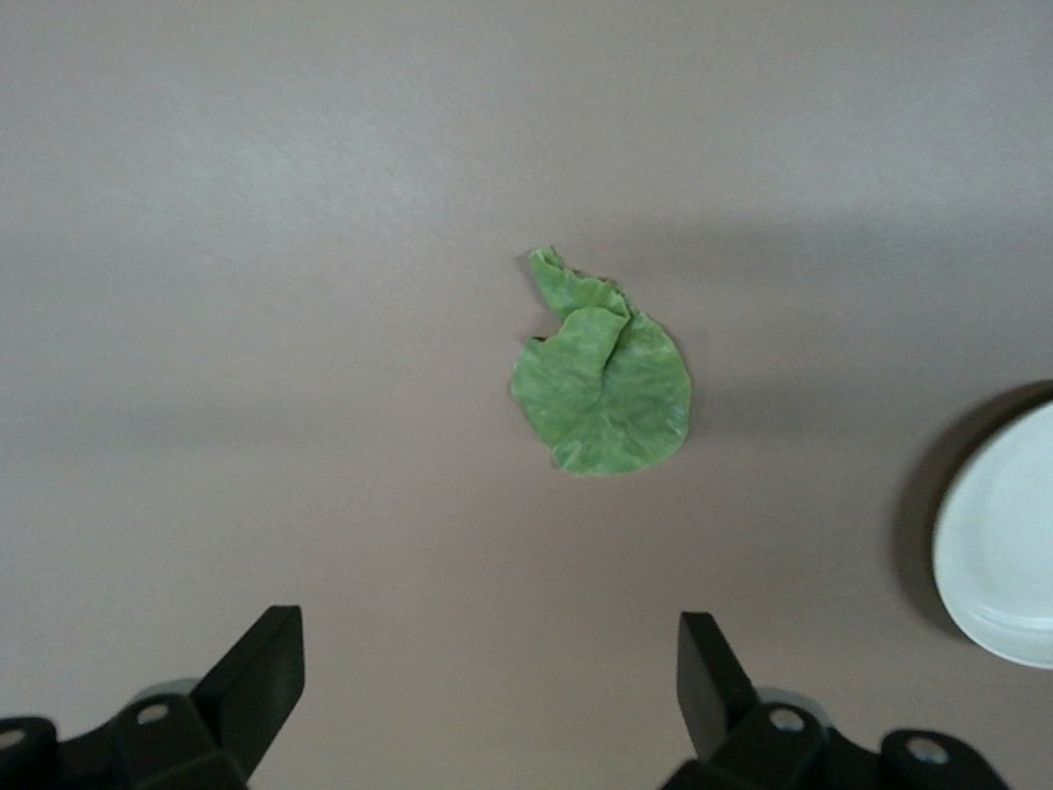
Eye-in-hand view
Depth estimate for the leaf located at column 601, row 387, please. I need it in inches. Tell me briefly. The camera is separated from the leaf located at column 601, row 387 by 15.4 inches.
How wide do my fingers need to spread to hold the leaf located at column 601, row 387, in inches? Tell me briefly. The width across the leaf located at column 601, row 387 works out to 4.1 inches.
